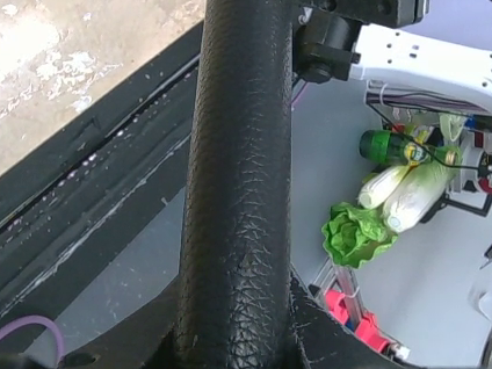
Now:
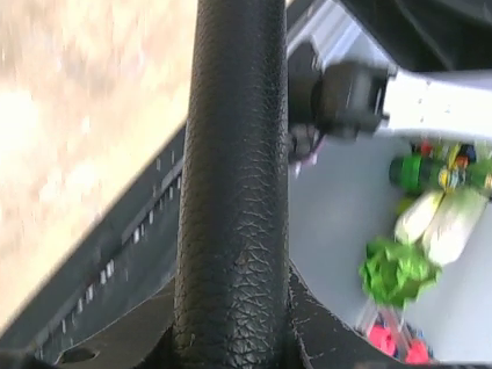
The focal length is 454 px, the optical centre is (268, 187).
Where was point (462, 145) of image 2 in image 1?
[432, 130]
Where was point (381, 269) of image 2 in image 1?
[342, 230]
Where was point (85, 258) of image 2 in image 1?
[68, 145]
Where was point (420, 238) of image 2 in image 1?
[382, 205]
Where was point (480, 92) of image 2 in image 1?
[444, 47]
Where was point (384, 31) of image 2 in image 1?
moved
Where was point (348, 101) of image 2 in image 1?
[327, 42]
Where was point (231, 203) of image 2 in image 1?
moved
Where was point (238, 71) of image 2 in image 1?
moved
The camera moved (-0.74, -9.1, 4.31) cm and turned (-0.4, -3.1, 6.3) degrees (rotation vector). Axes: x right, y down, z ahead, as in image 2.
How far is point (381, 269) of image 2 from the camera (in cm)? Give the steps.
Same point in image 1: (342, 230)
Lens distortion: small
With the camera's turn undone = (342, 230) rotated by (0.4, 3.1, -6.3) degrees = (372, 217)
Shift in y = 217 - 269 = -52 px
Pixels from centre = 217 - 187 = 30 px
Depth = (focal length * move down - pixels from centre * move ahead) / shift = (454 * (-9.1) - 30 * 4.31) / (-52) = (-4131.4 - 129.3) / (-52) = -4260.7 / (-52) = 81.9 cm
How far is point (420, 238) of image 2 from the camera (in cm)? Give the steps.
Same point in image 1: (382, 205)
Lens distortion: small
With the camera's turn undone = (382, 205) rotated by (0.4, 3.1, -6.3) degrees = (410, 188)
Shift in y = 188 - 238 = -50 px
Pixels from centre = 188 - 187 = 1 px
Depth = (focal length * move down - pixels from centre * move ahead) / shift = (454 * (-9.1) - 1 * 4.31) / (-50) = (-4131.4 - 4.31) / (-50) = -4135.71 / (-50) = 82.7 cm
